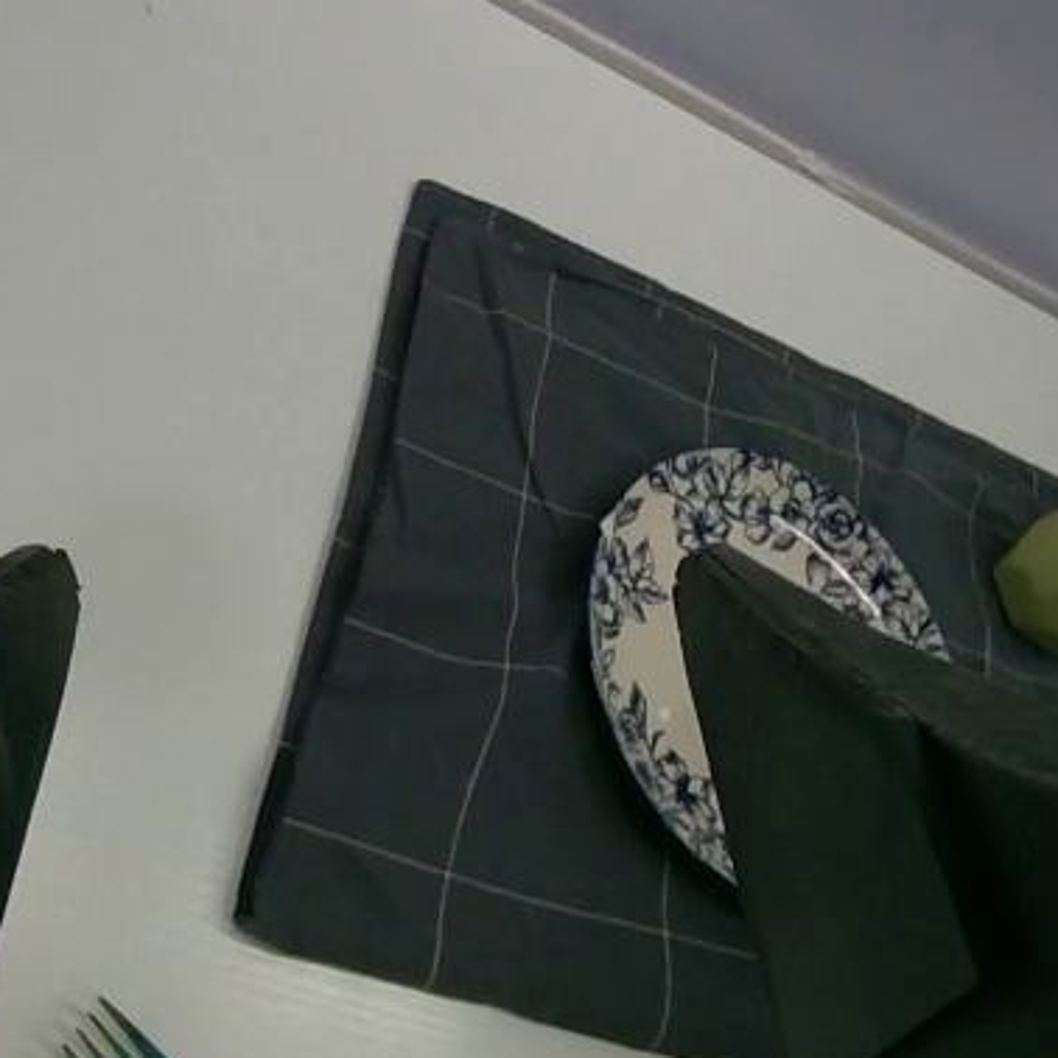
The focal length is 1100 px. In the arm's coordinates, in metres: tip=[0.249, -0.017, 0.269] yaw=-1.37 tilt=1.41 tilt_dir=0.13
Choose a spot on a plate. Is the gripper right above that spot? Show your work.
Plate: at (757, 502)
Going straight down, the gripper lands at: (74, 842)
Error right in the image ≈ 0.303 m
Error up in the image ≈ 0.177 m
Image right, in the arm's axes = (cos(yaw), sin(yaw)) = (cos(-1.37), sin(-1.37)) = (0.199, -0.980)
Image up, in the arm's axes = (-sin(yaw), cos(yaw)) = (0.980, 0.199)
Move = error right * image right + error up * image up = 0.303 * (0.199, -0.980) + 0.177 * (0.980, 0.199) = (0.234, -0.262) m
Goal = tip + move = (0.249, -0.017) + (0.234, -0.262) = (0.483, -0.279) m
Length of the move = sqrt(0.234^2 + (-0.262)^2) = 0.351 m
Lined up (within 0.02 m)? 0.351 >= 0.02, so no
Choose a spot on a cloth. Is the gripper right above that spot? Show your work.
Cloth: at (457, 843)
Going straight down, the gripper lands at: (74, 842)
Error right in the image ≈ 0.139 m
Error up in the image ≈ 0.007 m
Image right, in the arm's axes = (cos(yaw), sin(yaw)) = (cos(-1.37), sin(-1.37)) = (0.199, -0.980)
Image up, in the arm's axes = (-sin(yaw), cos(yaw)) = (0.980, 0.199)
Move = error right * image right + error up * image up = 0.139 * (0.199, -0.980) + 0.007 * (0.980, 0.199) = (0.035, -0.135) m
Goal = tip + move = (0.249, -0.017) + (0.035, -0.135) = (0.284, -0.152) m
Length of the move = sqrt(0.035^2 + (-0.135)^2) = 0.139 m
Lined up (within 0.02 m)? 0.139 >= 0.02, so no
